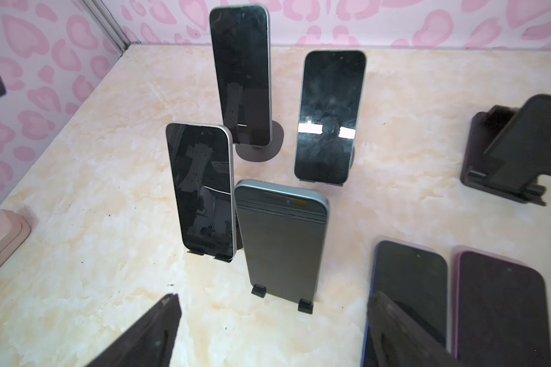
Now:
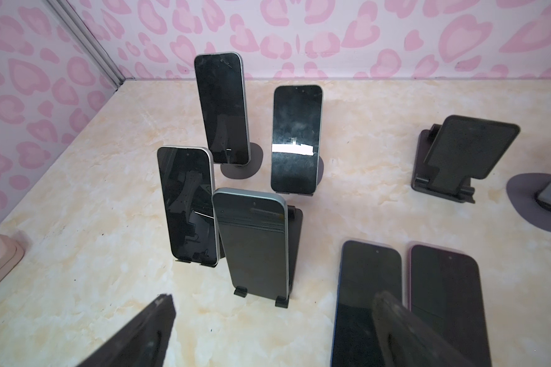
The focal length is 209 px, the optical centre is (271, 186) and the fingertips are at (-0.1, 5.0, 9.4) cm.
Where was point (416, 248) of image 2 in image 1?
[466, 255]
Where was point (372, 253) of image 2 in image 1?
[412, 257]
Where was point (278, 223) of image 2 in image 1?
[310, 223]
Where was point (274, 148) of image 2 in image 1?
[300, 127]
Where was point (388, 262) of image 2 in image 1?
[431, 268]
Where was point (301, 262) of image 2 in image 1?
[327, 260]
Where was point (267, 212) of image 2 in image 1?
[299, 210]
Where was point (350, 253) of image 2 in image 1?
[385, 255]
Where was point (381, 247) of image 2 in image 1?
[423, 251]
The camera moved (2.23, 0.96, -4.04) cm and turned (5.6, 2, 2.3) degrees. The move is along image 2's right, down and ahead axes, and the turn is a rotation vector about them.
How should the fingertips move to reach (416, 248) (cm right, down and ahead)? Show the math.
Same point in image 1: (466, 255)
Lens distortion: small
Corrected for the turn = (466, 255) rotated by (-5.6, -2, -2.3) degrees = (462, 268)
Disparity in x = 462 - 416 = 46 px
Pixels from centre = 462 - 271 = 191 px
Depth = (focal length · move right - pixels from centre · move ahead) / disparity = (209 · 2.23 - 191 · (-4.04)) / 46 = (466.07 - (-771.64)) / 46 = 1237.71 / 46 = 26.9 cm
Right of the camera ≈ 18.6 cm
Down from the camera ≈ 7.5 cm
From the fingertips = (right, down, depth) - fingertips = (18.6, 7.5, 26.9) - (-0.1, 5.0, 9.4) = (18.7, 2.5, 17.5) cm
Between the fingers? no
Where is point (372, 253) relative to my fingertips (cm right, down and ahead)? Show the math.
Same point in image 1: (412, 257)
Lens distortion: small
Corrected for the turn = (412, 257) rotated by (-5.6, -2, -2.3) degrees = (410, 273)
Disparity in x = 410 - 372 = 38 px
Pixels from centre = 410 - 271 = 139 px
Depth = (focal length · move right - pixels from centre · move ahead) / disparity = (209 · 2.23 - 139 · (-4.04)) / 38 = (466.07 - (-561.56)) / 38 = 1027.63 / 38 = 27.0 cm
Right of the camera ≈ 13.1 cm
Down from the camera ≈ 8.1 cm
From the fingertips = (right, down, depth) - fingertips = (13.1, 8.1, 27.0) - (-0.1, 5.0, 9.4) = (13.2, 3.1, 17.6) cm
Between the fingers? no
